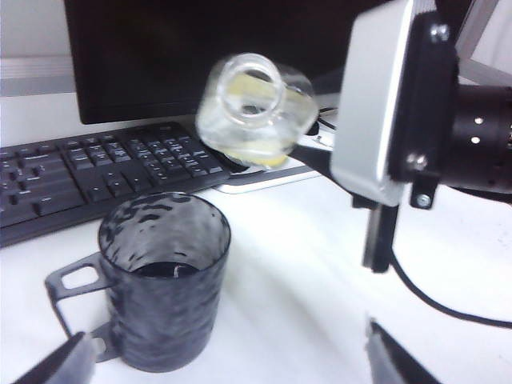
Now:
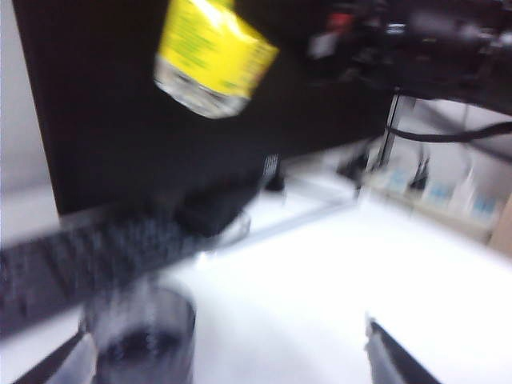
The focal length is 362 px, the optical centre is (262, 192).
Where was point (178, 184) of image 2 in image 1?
hidden
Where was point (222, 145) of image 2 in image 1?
hidden
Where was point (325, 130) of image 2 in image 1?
hidden
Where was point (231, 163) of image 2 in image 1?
hidden
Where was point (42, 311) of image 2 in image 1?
[58, 219]
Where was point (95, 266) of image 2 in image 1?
[116, 179]
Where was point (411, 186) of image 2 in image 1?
hidden
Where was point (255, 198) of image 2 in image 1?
hidden
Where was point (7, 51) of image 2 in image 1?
out of view
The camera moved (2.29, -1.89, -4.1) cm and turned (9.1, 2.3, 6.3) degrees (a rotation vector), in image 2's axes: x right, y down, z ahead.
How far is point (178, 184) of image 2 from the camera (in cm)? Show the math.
In image 1: hidden, so can't triangulate
Estimated depth ≈ 43.3 cm
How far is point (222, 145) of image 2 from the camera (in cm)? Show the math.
In image 1: hidden, so can't triangulate
Estimated depth ≈ 44.7 cm
